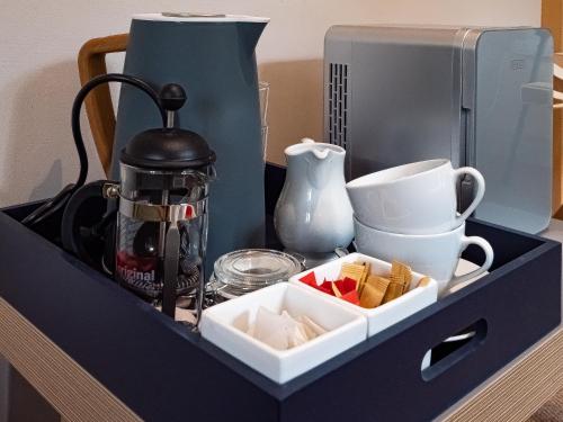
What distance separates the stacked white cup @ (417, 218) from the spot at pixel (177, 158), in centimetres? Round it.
20 centimetres

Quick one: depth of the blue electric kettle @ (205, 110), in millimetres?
862 millimetres

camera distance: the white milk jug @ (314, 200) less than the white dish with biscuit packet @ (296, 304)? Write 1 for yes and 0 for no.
0

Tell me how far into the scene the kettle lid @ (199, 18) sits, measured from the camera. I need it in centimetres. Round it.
85 centimetres

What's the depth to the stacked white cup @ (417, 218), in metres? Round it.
0.81 metres

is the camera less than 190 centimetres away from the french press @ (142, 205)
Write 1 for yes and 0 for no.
1

